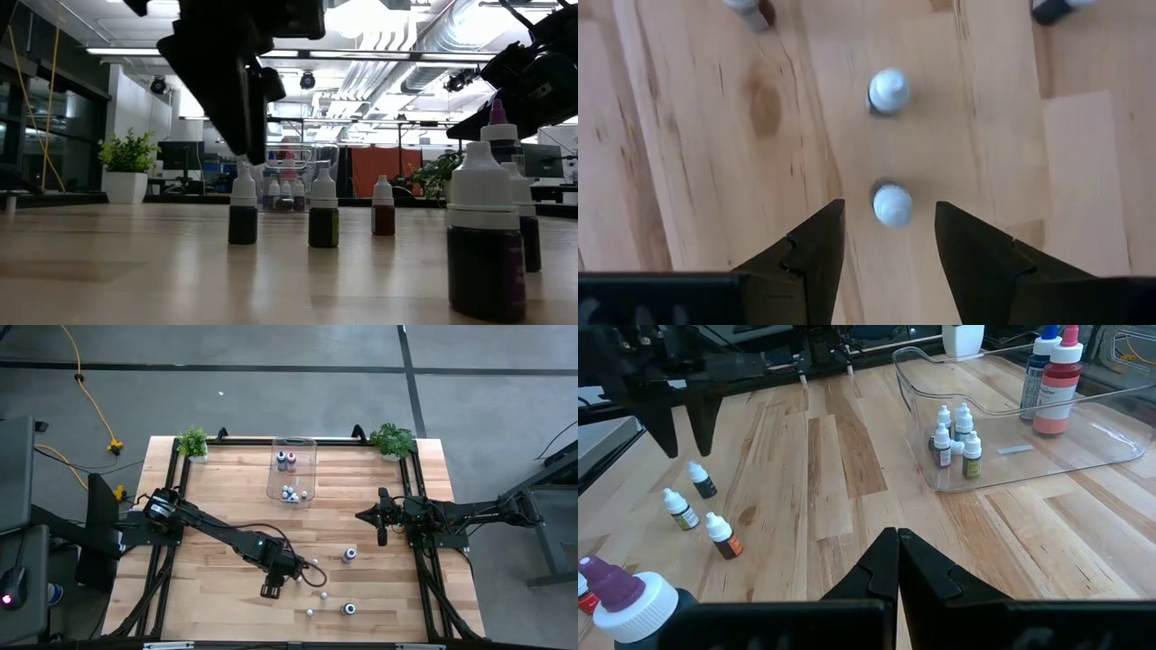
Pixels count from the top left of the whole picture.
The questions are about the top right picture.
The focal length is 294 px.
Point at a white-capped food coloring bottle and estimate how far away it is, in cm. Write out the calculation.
Position in the image: (891, 205)
Edge pixels: (871, 203), (912, 203)
Size in the image = 912 - 871 = 41 px
True size ≈ 1.9 cm
Depth = focal length * true size / size in the image = 294 * 1.9 / 41 = 13.6 cm
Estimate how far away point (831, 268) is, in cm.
8.0
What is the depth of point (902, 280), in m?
0.173
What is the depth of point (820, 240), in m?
0.072
